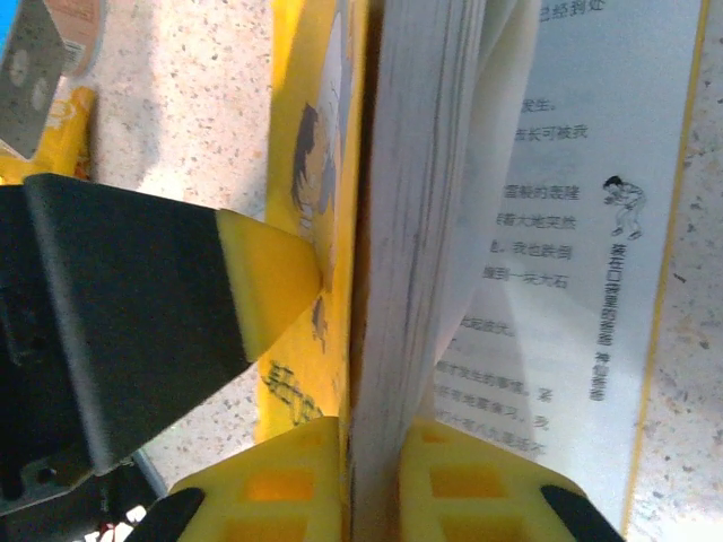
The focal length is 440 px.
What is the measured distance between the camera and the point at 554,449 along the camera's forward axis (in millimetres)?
135

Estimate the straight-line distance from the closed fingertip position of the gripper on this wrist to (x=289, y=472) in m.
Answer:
0.03

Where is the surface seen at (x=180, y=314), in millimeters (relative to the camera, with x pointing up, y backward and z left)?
(-8, -92, 38)

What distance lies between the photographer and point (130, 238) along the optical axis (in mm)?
87

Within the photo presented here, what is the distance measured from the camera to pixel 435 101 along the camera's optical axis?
0.239 ft

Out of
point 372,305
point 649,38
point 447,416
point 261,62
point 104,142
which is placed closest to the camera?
point 372,305

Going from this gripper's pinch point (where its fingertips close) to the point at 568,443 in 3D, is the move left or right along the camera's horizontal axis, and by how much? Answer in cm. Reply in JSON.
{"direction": "right", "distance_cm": 6.1}

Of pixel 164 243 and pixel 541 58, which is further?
pixel 541 58

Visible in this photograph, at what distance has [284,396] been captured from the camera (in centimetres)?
18.9

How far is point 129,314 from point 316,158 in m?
0.10

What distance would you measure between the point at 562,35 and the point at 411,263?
0.319 feet

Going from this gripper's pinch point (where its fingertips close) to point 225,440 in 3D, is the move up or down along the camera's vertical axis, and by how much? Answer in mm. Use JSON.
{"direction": "down", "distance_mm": 52}

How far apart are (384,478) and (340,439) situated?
0.01 m

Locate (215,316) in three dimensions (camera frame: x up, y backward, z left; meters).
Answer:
(-0.009, -0.096, 0.032)

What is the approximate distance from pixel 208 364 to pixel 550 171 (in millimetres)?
109

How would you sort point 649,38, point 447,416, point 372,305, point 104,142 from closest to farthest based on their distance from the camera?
1. point 372,305
2. point 649,38
3. point 447,416
4. point 104,142

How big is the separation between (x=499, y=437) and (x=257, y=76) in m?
0.18

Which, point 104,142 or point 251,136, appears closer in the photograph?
point 251,136

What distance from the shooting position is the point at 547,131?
13.1 cm

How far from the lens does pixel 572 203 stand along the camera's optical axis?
128mm

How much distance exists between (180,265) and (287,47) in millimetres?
128

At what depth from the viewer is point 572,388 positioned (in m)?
0.13

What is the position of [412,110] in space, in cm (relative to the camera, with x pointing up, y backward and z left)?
(2.7, -7.1, -0.8)

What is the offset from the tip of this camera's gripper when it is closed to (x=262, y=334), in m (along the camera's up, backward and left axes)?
(0.021, -0.009, 0.025)

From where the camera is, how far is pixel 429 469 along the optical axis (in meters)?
0.07

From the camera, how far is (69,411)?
0.09 metres

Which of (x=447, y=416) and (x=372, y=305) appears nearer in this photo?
(x=372, y=305)
